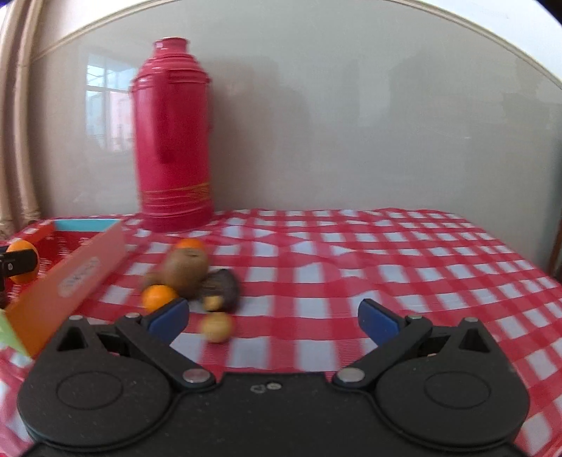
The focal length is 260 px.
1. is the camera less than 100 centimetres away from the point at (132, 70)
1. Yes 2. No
1
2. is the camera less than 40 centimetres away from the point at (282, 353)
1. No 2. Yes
2
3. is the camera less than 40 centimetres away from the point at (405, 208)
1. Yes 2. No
2
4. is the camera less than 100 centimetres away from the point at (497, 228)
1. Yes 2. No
1
